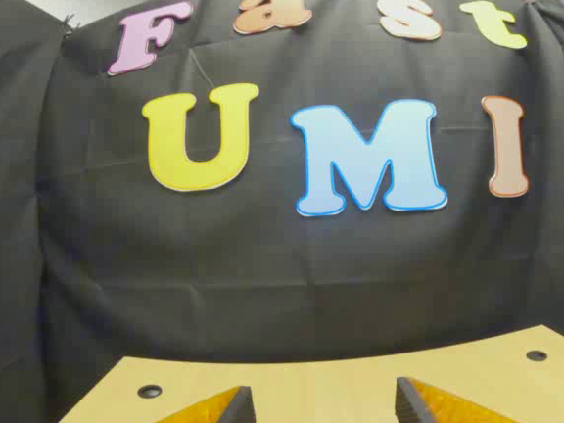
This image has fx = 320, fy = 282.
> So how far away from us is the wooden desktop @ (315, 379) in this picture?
The camera is 57.9 centimeters from the wooden desktop @ (315, 379).
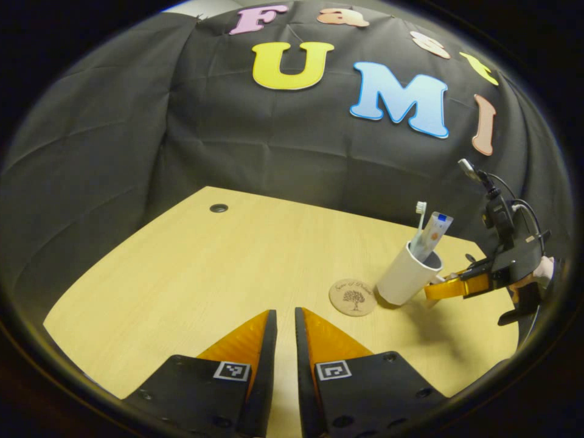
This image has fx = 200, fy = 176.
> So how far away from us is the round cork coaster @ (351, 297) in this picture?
The camera is 35.2 centimeters from the round cork coaster @ (351, 297).
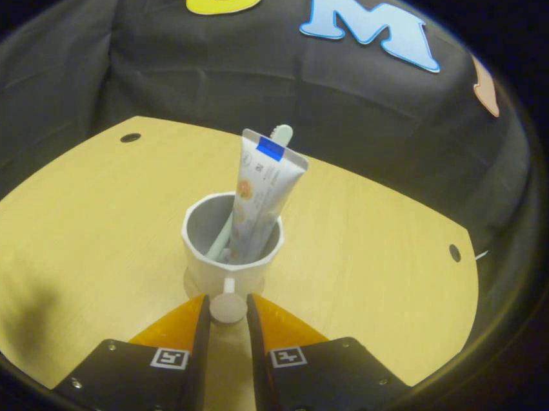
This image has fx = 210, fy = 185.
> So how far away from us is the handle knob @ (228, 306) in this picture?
The camera is 11.7 centimeters from the handle knob @ (228, 306).
